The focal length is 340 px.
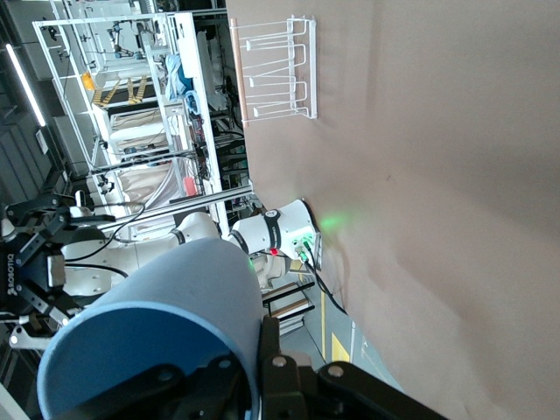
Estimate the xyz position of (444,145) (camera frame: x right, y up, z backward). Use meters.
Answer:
(0.254, 0.103, -0.526)

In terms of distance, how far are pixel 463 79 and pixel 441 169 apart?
140mm

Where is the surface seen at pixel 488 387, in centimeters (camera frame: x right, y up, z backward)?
(34.9, -29.7, -56.7)

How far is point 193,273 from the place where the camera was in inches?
5.68

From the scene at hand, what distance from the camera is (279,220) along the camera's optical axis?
1116 mm

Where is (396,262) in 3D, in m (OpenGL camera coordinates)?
(0.248, -0.110, -0.733)

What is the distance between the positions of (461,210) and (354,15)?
1.384 ft

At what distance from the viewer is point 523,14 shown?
37.4cm

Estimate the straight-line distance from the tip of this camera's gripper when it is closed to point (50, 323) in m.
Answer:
0.391

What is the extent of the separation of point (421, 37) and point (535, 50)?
178mm

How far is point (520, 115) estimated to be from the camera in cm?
40.5

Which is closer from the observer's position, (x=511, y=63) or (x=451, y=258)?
(x=511, y=63)

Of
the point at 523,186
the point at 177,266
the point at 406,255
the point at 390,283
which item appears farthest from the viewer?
the point at 390,283

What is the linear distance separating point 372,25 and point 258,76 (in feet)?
1.533

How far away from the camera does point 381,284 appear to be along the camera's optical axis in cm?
81.4

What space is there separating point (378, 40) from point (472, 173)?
0.296 meters

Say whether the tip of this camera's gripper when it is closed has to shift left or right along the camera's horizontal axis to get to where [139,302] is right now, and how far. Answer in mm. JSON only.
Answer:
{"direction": "left", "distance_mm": 39}

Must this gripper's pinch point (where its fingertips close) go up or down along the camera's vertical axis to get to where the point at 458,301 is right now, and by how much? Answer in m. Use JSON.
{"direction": "down", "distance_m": 0.097}

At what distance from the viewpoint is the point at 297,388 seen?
9.8 cm

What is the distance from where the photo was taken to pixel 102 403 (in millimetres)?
96

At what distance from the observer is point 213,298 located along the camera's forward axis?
0.132 m

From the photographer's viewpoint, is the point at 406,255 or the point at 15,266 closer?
the point at 15,266

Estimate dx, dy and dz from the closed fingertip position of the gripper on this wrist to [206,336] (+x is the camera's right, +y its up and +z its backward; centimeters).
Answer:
(-3.4, -1.5, -3.8)

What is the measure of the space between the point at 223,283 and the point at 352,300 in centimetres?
91.7

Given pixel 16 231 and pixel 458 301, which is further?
pixel 458 301

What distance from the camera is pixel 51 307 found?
41.7 centimetres

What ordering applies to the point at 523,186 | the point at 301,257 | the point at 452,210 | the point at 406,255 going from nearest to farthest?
1. the point at 523,186
2. the point at 452,210
3. the point at 406,255
4. the point at 301,257
